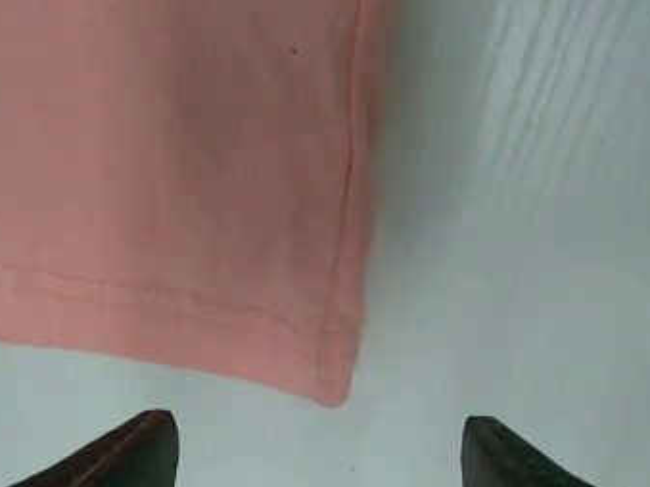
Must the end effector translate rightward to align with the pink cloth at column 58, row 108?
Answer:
no
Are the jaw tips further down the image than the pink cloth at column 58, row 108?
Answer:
yes
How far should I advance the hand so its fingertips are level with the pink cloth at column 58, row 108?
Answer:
approximately 63 mm
